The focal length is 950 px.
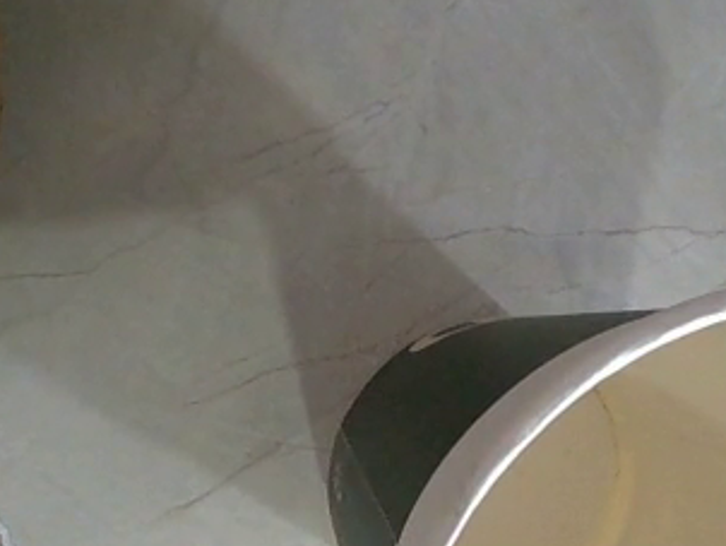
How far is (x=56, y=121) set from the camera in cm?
17.7

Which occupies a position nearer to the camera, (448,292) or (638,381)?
(638,381)

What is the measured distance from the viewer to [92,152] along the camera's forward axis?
0.586 feet

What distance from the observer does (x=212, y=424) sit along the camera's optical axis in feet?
0.609

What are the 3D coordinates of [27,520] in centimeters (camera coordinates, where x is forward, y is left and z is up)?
(17.8, 6.4, -4.7)

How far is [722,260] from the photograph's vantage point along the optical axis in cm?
21.2

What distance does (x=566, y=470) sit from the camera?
183 millimetres

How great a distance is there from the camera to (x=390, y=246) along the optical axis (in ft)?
0.633

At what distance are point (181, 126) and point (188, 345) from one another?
4.2 cm

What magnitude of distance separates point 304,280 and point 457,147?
0.042 m

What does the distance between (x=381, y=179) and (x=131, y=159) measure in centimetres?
4.9

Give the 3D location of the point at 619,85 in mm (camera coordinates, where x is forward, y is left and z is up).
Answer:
(204, -55, 40)

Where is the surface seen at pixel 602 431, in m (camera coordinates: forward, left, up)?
(0.183, -0.047, -0.031)

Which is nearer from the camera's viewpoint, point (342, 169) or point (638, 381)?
point (638, 381)

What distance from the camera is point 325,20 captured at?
0.617 ft

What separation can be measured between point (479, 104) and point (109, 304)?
0.084 metres

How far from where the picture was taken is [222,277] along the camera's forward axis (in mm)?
185

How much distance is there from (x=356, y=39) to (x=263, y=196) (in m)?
0.036

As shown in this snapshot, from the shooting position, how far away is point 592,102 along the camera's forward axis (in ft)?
0.664

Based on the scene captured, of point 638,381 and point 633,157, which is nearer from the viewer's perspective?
point 638,381

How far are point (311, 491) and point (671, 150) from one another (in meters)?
0.107
